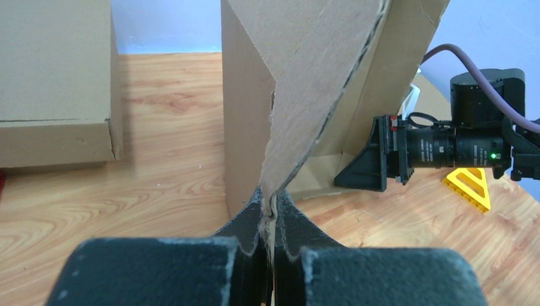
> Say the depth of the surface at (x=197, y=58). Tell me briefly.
Around 58.6 cm.
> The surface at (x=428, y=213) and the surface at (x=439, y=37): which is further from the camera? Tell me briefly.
The surface at (x=439, y=37) is the more distant one.
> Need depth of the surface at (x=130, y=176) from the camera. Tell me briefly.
Approximately 36.9 cm.
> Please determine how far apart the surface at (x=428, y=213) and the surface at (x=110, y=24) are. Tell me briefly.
approx 58.4 cm
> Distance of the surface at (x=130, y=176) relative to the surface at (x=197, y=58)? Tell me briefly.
That's roughly 32.2 cm.
